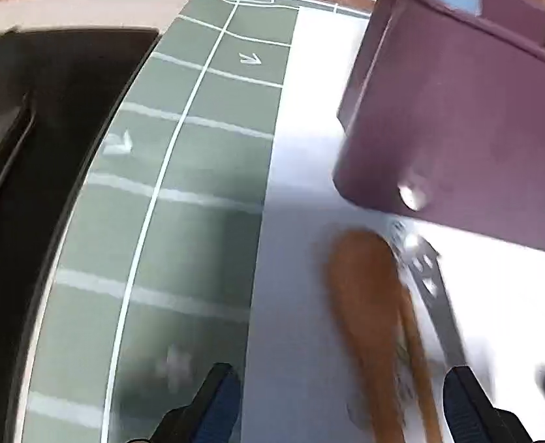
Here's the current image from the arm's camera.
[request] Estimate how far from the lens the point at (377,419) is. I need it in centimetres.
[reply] The point at (377,419) sits about 13.4 centimetres away.
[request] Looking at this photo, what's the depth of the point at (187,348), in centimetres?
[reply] Estimated at 14.0 centimetres.
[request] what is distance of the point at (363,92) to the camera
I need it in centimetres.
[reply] 15.3 centimetres from the camera.
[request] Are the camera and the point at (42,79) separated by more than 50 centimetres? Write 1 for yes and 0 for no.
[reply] 0
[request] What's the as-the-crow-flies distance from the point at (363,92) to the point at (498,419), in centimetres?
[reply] Around 12.7 centimetres.
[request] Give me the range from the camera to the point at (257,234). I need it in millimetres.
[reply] The point at (257,234) sits about 172 millimetres away.
